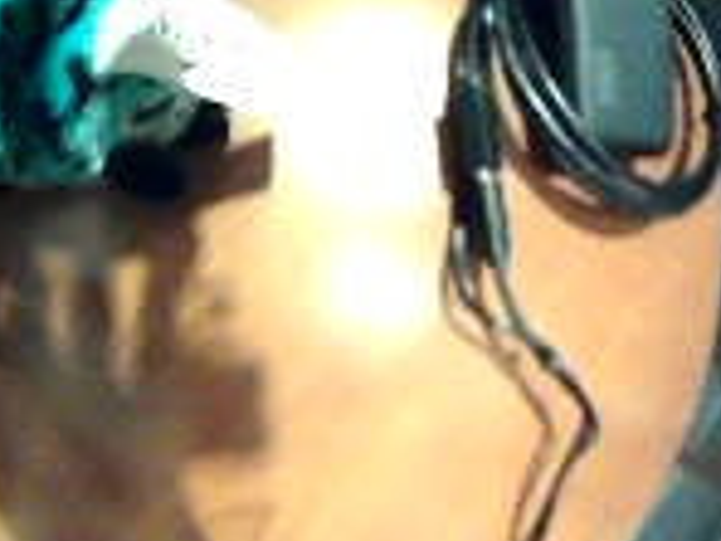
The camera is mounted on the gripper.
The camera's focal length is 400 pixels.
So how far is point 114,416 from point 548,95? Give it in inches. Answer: 8.0 inches
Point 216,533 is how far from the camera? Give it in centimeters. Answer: 14.1 centimeters
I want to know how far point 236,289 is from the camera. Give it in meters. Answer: 0.136 meters
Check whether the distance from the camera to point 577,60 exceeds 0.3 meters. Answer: no
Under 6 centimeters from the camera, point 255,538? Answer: no
